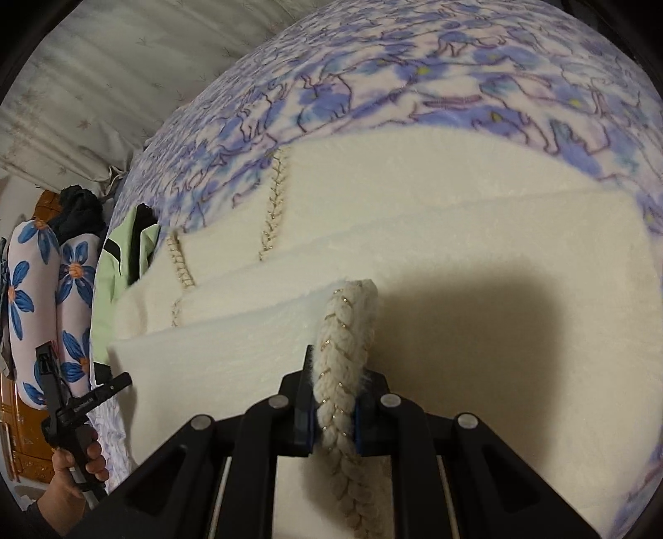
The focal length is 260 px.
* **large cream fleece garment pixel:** (x=456, y=257)
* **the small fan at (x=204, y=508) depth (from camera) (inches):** No small fan visible
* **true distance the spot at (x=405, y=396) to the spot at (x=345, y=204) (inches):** 4.7
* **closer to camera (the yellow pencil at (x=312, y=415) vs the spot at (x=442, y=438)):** Not in this picture
